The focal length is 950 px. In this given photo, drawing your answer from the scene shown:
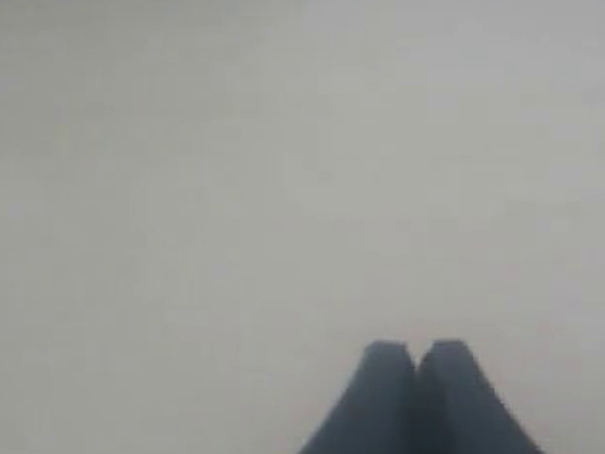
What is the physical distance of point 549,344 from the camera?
0.364m

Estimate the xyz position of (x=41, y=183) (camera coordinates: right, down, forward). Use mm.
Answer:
(-130, -23, 505)

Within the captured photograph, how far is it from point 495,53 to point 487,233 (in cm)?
17.7

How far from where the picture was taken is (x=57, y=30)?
0.656m

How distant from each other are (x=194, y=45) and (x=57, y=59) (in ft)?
0.277

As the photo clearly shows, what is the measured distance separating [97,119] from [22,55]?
11.1 centimetres

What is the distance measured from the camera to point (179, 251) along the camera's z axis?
0.445 meters

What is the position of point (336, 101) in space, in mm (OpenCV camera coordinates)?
(19, -70, 533)

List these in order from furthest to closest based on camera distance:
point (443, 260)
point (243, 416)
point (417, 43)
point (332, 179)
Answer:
point (417, 43) > point (332, 179) > point (443, 260) > point (243, 416)

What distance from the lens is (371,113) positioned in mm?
520

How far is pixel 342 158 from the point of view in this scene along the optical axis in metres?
0.488

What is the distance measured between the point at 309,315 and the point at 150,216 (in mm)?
111

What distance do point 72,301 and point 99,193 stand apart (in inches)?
3.19

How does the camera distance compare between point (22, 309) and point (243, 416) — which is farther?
point (22, 309)

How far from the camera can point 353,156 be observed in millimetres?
488

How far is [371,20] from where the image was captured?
24.08 inches

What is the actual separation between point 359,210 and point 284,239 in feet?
0.127

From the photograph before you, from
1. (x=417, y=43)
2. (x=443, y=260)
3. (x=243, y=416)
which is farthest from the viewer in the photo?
(x=417, y=43)

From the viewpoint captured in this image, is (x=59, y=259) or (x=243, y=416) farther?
(x=59, y=259)

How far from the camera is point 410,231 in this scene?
432 mm

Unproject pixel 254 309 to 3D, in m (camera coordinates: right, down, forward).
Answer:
(-0.019, 0.034, 0.405)

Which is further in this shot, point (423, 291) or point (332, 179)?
point (332, 179)

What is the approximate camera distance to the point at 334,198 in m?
0.460
